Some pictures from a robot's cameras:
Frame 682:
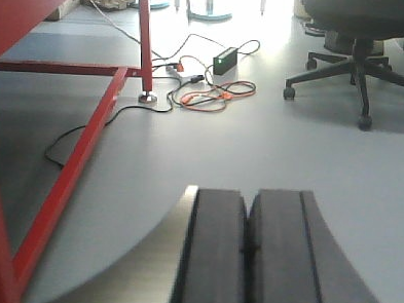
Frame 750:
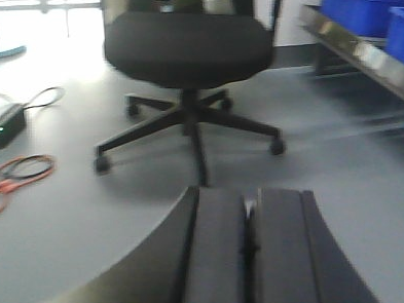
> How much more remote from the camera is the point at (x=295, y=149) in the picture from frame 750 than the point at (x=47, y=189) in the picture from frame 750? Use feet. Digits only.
0.8
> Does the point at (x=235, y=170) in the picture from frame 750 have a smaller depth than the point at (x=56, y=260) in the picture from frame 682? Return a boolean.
false
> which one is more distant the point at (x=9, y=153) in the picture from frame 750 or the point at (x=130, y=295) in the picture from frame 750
point at (x=9, y=153) in the picture from frame 750
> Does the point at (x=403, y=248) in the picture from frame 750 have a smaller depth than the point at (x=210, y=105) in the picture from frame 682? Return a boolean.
true
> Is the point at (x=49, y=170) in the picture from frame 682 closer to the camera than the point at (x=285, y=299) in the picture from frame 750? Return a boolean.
false
